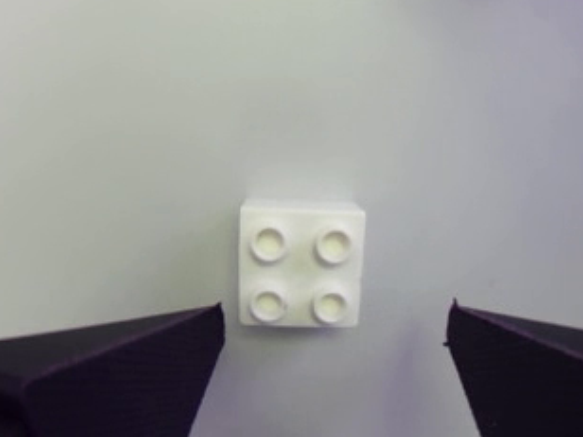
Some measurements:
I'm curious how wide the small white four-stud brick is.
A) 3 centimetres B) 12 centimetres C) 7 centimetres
A
